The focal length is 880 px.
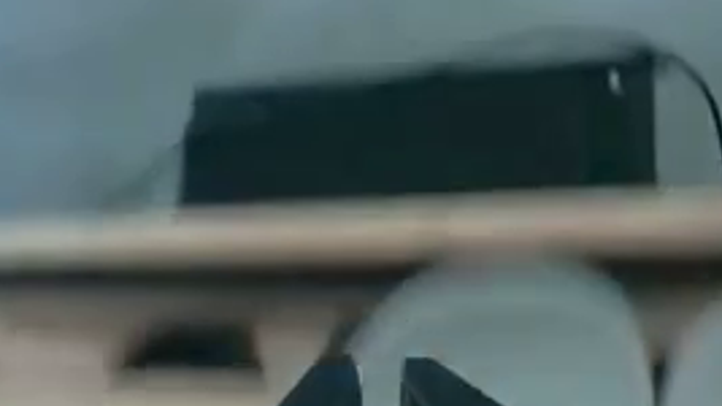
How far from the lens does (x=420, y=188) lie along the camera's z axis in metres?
0.766

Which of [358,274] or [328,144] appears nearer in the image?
[358,274]

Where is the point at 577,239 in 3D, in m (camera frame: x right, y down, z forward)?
(0.101, 0.018, 0.418)

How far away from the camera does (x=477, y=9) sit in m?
1.327

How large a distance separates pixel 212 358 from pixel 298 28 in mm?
1005

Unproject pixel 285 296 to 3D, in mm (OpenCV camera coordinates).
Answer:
(-40, 49, 458)

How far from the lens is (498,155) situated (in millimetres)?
749

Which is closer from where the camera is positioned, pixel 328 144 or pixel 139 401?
pixel 139 401

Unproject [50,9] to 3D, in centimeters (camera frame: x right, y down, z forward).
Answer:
(-55.9, -34.6, 156.6)

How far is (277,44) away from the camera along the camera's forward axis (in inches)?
55.63

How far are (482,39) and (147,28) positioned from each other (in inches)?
22.52

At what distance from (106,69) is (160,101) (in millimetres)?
132

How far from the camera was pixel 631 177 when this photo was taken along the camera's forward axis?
2.343ft

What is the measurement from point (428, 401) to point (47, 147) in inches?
59.71

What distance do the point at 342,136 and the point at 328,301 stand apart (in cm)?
37.7

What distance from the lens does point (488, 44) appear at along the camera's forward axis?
4.303 feet

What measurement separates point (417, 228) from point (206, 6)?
1.115 metres

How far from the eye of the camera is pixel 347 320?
0.444 meters

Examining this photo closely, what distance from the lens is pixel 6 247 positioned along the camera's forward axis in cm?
51.1

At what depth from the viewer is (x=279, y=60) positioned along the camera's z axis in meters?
1.405
